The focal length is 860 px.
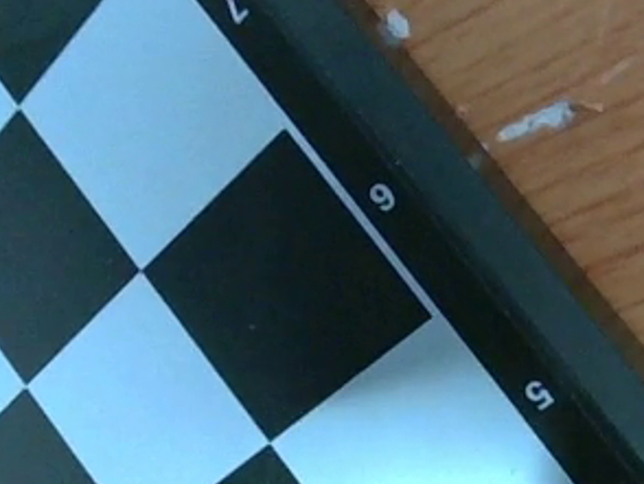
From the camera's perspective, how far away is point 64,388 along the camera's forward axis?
0.14 meters

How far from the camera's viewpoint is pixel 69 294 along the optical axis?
0.13 meters

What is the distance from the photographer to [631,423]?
0.10 metres

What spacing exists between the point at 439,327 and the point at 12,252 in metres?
0.07

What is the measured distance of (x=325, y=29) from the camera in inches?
4.37

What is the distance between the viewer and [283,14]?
0.11m

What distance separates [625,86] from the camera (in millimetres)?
112

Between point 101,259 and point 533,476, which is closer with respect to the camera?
point 533,476

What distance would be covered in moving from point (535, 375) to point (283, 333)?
35mm

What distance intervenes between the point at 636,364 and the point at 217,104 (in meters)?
0.06

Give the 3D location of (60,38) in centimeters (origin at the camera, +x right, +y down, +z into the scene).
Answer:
(-3.8, -2.9, 12.7)

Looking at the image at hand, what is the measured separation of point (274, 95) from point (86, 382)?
0.06 m

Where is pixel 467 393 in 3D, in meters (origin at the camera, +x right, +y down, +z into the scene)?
(0.019, 0.020, 0.109)

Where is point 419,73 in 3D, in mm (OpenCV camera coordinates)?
(13, -23, 118)

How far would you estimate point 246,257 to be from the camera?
0.12 m

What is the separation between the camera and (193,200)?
121mm

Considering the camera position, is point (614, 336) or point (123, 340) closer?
point (614, 336)

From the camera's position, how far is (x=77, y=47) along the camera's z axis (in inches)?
4.95

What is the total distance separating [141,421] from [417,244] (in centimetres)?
5.3

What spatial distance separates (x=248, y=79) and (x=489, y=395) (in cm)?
5.2

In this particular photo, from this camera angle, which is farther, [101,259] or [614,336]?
[101,259]
